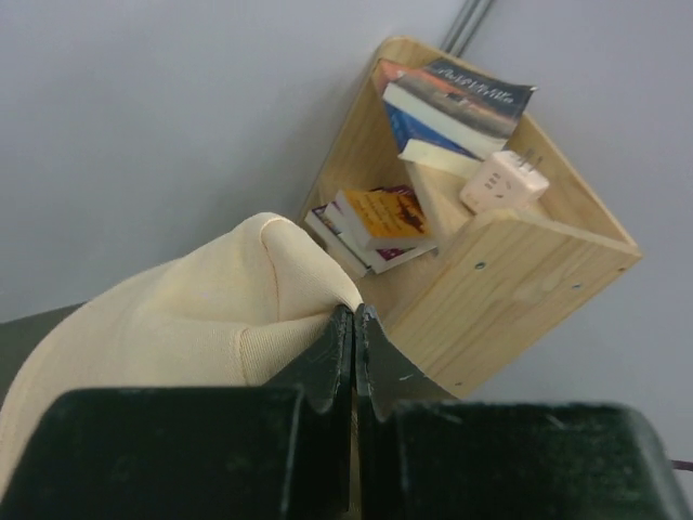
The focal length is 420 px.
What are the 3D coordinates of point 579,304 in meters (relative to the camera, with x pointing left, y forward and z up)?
(-0.251, 0.464, -0.049)

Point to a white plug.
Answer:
(502,182)

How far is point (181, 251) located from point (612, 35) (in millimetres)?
699

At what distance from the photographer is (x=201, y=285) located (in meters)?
0.164

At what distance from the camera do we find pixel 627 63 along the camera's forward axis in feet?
1.752

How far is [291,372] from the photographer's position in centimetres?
8.8

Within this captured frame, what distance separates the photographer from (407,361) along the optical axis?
94 millimetres

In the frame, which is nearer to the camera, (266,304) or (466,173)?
(266,304)

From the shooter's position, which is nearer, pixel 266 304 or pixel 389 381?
pixel 389 381

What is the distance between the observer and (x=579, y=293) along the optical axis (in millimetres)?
445

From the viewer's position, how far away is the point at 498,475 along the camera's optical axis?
0.099 ft

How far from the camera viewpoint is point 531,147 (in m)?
0.566

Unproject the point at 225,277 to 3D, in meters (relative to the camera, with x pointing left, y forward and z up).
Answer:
(0.049, 0.165, -0.007)

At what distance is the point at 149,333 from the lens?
0.483 ft

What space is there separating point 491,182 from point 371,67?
33.5 centimetres

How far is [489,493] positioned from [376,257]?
23.47 inches

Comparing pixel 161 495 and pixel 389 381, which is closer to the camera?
pixel 161 495

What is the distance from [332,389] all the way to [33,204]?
1.792 ft
